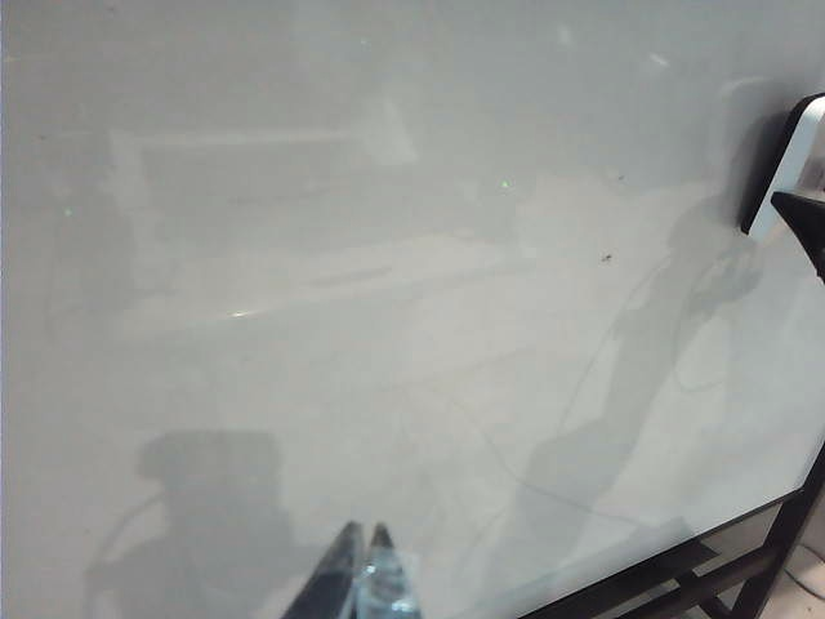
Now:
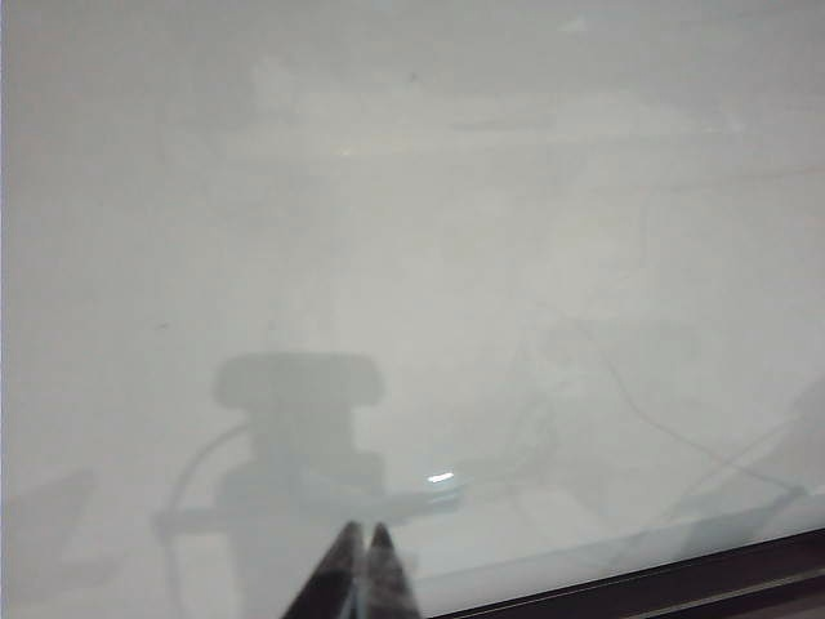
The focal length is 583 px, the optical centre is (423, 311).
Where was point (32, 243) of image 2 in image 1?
out of view
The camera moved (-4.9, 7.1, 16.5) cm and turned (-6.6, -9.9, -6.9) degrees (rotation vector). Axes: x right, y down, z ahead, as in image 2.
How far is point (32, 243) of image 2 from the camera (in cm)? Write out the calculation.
In image 1: out of view, so can't triangulate
Depth ≈ 21.8 cm
